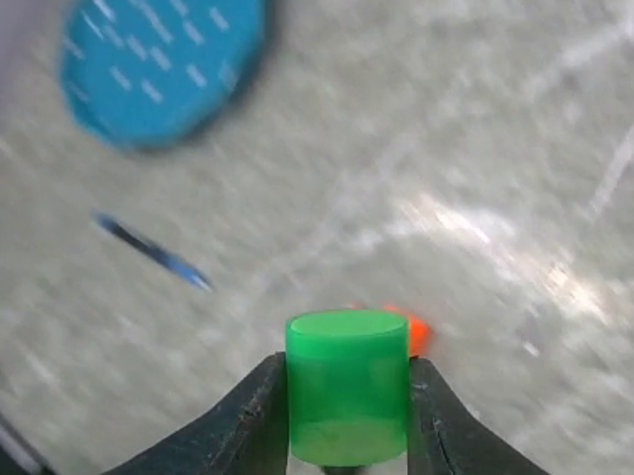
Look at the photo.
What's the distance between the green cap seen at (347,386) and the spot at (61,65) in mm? 503 mm
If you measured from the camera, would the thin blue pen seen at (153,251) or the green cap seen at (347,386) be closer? The green cap
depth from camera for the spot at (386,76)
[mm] 439 mm
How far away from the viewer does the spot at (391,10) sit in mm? 450 mm
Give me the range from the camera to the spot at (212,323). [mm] 458 mm
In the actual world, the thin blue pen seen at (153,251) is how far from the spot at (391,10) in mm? 237 mm
